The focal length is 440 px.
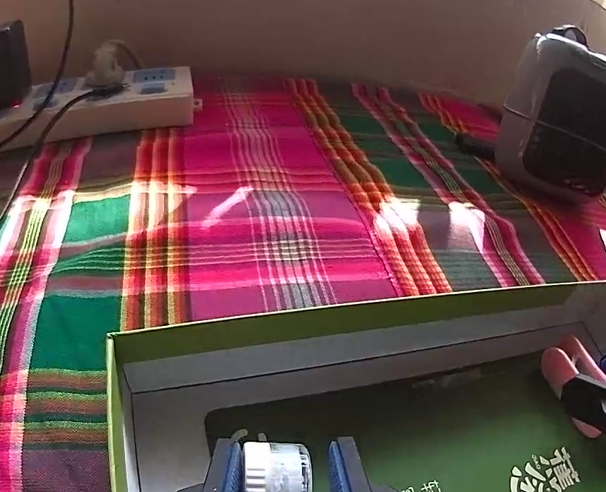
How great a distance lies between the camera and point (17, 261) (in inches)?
7.42

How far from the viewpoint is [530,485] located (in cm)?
13.7

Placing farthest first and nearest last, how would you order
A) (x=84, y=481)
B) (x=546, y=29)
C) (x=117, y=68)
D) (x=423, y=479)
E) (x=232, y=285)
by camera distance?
(x=546, y=29), (x=117, y=68), (x=232, y=285), (x=423, y=479), (x=84, y=481)

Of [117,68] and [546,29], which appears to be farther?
[546,29]

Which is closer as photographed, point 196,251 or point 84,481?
point 84,481

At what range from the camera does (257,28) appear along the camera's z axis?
1.295ft

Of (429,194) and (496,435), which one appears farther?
(429,194)

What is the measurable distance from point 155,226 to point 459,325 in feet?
0.503

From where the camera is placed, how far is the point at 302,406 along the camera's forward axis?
15.1 centimetres

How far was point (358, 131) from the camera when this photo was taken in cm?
34.8

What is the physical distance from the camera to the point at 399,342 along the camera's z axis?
0.166 metres

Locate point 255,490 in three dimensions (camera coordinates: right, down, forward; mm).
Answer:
(-12, 63, 100)

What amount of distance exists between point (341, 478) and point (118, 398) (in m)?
0.069

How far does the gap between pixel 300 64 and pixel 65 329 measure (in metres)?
0.362

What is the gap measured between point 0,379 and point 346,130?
0.971 ft

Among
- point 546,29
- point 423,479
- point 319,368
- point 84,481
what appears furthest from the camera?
point 546,29

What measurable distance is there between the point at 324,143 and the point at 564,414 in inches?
9.44

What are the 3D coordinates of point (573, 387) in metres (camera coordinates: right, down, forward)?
(0.116, 0.053, 0.152)

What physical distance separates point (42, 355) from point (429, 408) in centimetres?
15.7

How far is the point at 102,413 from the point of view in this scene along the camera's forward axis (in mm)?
135

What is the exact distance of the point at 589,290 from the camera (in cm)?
19.1

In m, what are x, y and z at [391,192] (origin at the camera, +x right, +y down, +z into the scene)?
(0.057, -0.036, 0.280)

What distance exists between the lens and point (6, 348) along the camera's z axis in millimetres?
147
